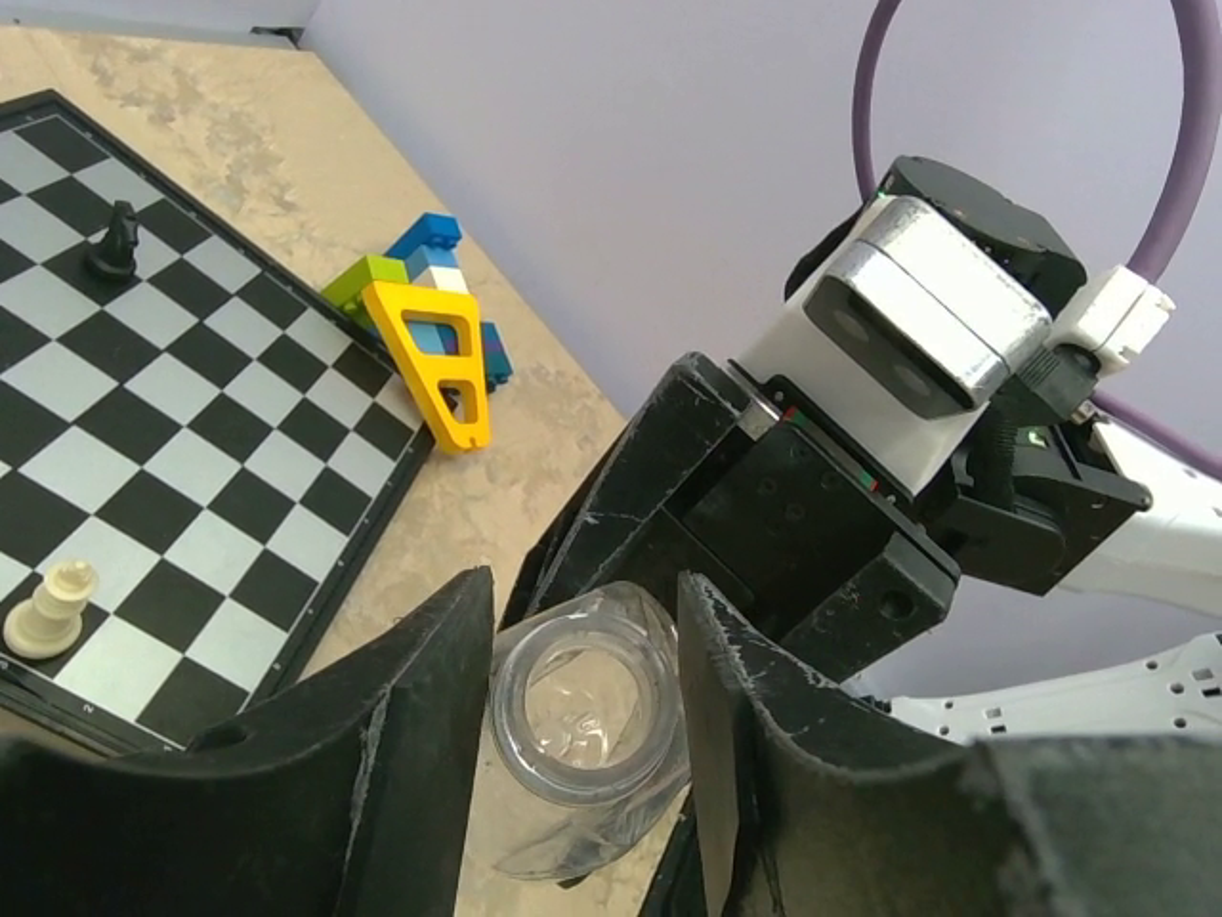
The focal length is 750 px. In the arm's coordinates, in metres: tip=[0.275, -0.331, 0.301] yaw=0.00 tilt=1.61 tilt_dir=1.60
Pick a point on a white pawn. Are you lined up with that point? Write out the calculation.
White pawn: pixel (44, 625)
Spot straight below the gripper: (170, 889)
Gap right in the picture ≈ -0.085 m
Gap up in the picture ≈ 0.077 m
Picture right, in the arm's axes = (cos(yaw), sin(yaw)) = (cos(0.00), sin(0.00)) = (1.000, 0.000)
Picture up, in the arm's axes = (-sin(yaw), cos(yaw)) = (0.000, 1.000)
Move = gap right × picture right + gap up × picture up = -0.085 × (1.000, 0.000) + 0.077 × (0.000, 1.000) = (-0.085, 0.077) m
Target = tip + move = (0.275, -0.331) + (-0.085, 0.077) = (0.190, -0.254) m
Distance to move = √((-0.085)² + 0.077²) = 0.115 m
Lined up (within 0.02 m)? 0.115 ≥ 0.02, so no
